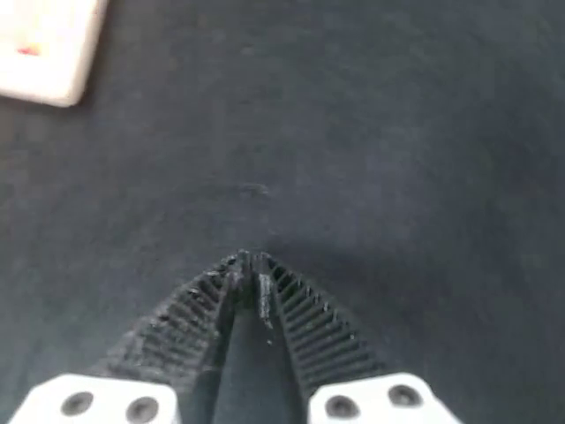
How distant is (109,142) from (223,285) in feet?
0.205

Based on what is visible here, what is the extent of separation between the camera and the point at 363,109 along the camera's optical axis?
0.457 ft

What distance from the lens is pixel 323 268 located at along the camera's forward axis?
135 mm

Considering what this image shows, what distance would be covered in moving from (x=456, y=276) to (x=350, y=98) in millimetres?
71

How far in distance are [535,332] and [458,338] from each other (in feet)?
0.092

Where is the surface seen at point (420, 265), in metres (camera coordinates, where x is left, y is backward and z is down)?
(-0.049, -0.138, 0.020)

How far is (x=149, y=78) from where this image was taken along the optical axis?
0.134 metres

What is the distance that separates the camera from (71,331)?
127 mm

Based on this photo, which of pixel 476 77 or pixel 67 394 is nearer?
pixel 67 394

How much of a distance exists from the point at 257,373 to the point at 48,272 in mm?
73

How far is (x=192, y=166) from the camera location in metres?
0.133

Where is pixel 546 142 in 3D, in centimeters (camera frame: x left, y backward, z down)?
(-9.7, -14.5, -2.3)

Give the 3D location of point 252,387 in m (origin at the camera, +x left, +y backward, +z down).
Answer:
(0.008, -0.128, 0.058)

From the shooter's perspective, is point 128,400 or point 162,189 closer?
point 128,400

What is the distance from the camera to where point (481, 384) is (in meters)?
0.138

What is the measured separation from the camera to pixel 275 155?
0.136 m

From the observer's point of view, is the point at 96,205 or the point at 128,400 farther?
the point at 96,205

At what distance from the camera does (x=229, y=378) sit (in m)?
0.128

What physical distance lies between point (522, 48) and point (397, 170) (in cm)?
6.6

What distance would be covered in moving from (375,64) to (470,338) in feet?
0.329

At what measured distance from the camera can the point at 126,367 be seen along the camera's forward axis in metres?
0.083
